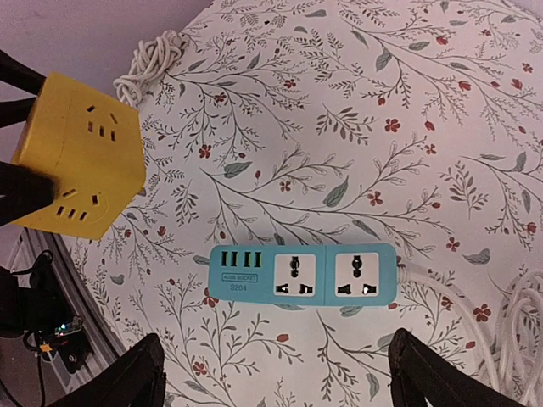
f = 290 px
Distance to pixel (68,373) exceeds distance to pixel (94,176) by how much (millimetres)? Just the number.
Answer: 195
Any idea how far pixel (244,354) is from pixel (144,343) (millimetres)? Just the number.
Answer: 191
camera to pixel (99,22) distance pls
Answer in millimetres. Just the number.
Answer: 351
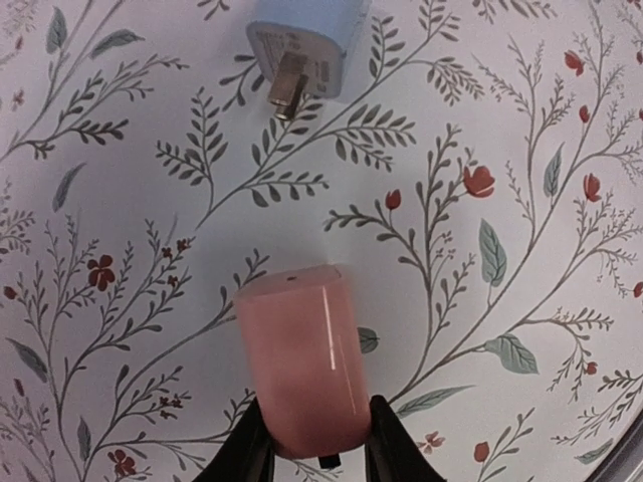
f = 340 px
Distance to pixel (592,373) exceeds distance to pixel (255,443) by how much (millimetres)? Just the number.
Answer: 41
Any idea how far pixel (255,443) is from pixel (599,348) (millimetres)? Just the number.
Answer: 144
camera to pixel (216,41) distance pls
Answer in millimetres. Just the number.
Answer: 112
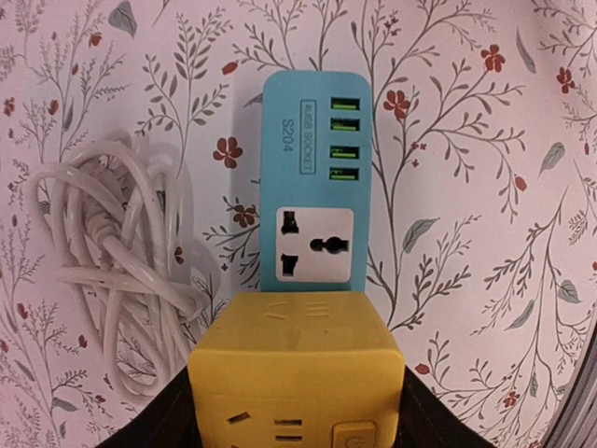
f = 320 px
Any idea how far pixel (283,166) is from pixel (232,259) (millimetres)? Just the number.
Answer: 68
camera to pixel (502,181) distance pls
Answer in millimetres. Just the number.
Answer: 161
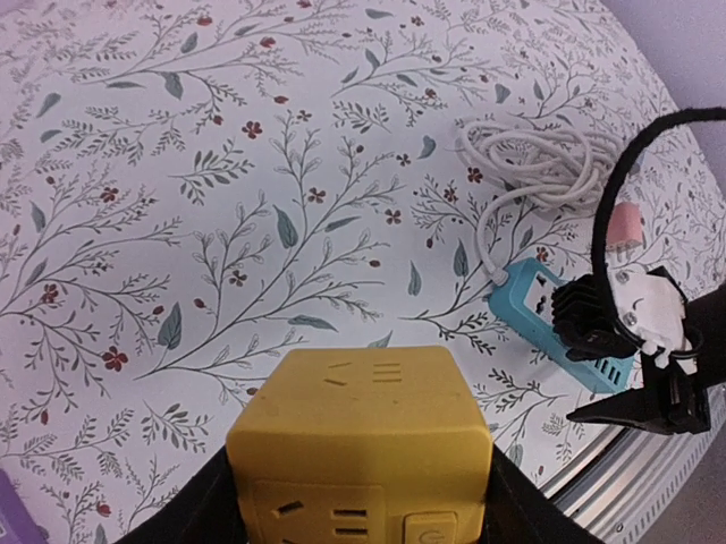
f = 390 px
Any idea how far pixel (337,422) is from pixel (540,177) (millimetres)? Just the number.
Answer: 343
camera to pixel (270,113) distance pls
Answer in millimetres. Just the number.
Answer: 303
